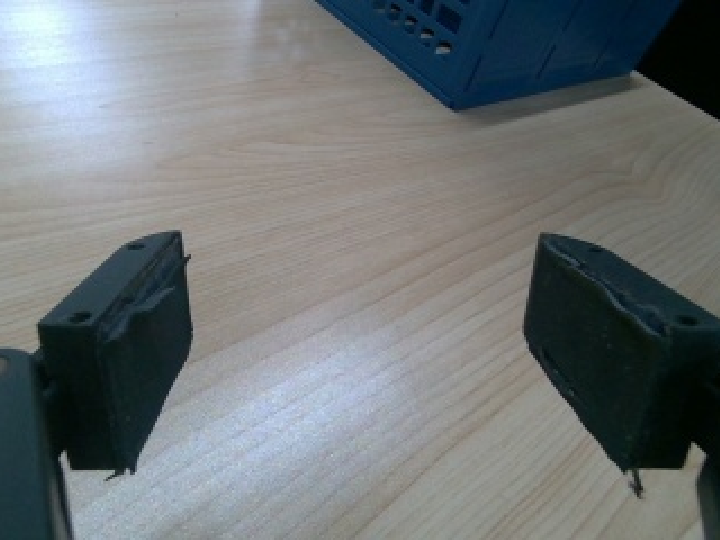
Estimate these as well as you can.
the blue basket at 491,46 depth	31.5 cm.
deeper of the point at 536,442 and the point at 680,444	The point at 536,442.
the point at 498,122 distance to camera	34.5 cm.
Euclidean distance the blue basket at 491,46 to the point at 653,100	21.5 cm.
